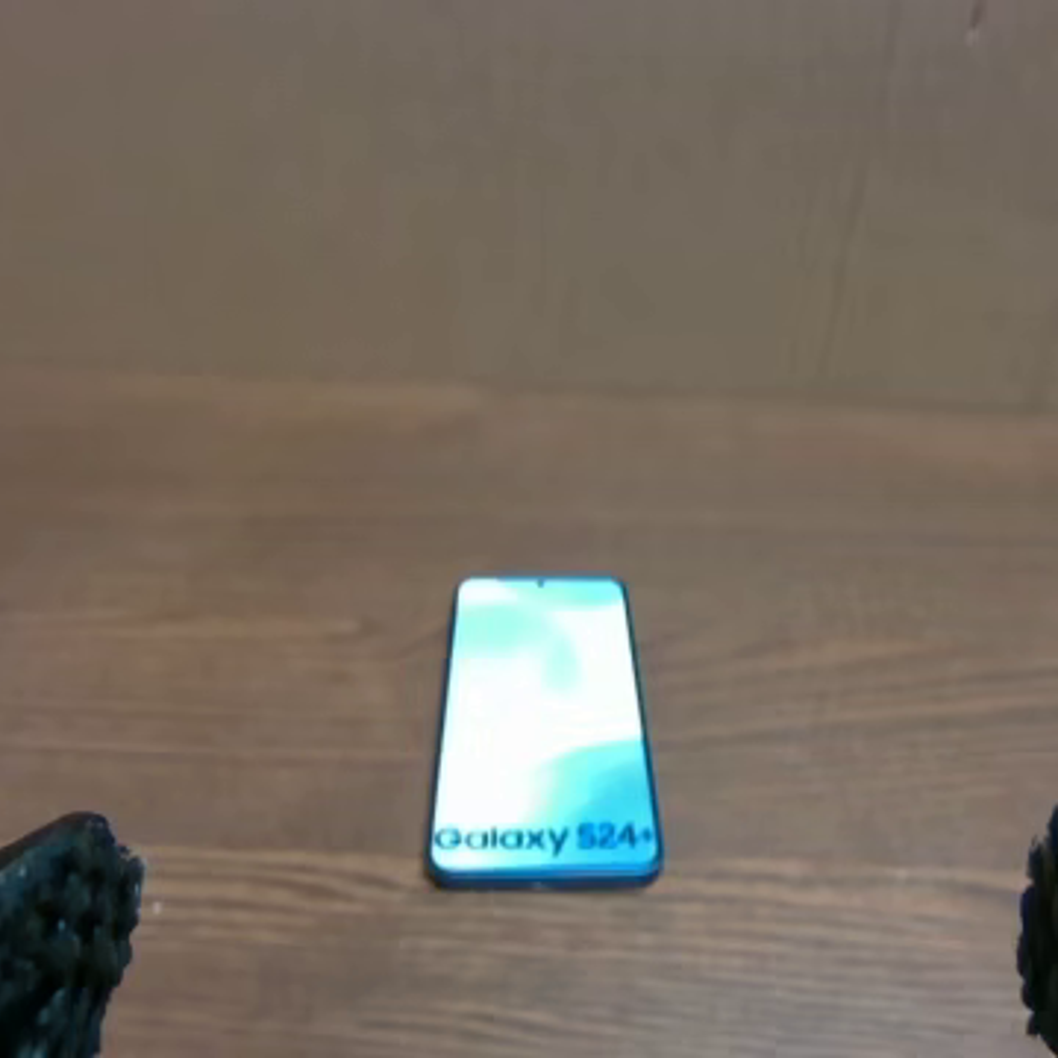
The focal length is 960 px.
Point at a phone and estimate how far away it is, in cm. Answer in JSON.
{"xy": [545, 806], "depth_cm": 31.4}
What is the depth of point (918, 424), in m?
0.600
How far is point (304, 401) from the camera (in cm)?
58.3
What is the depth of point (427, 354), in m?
0.613
